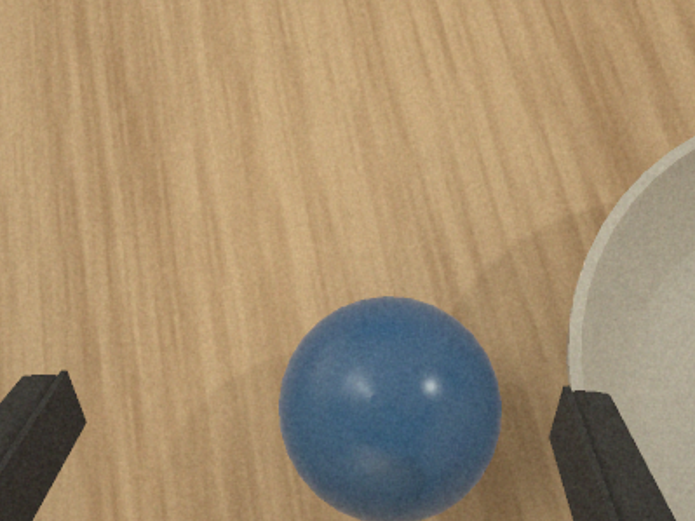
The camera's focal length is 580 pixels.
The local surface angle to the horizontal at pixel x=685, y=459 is 0°.
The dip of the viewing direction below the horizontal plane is 72°.
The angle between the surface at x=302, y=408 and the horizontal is 40°.
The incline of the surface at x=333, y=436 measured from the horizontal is 24°.
